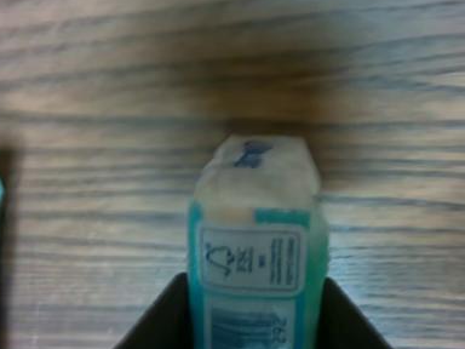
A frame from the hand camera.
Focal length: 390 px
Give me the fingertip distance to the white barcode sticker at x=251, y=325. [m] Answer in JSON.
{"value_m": 0.024}
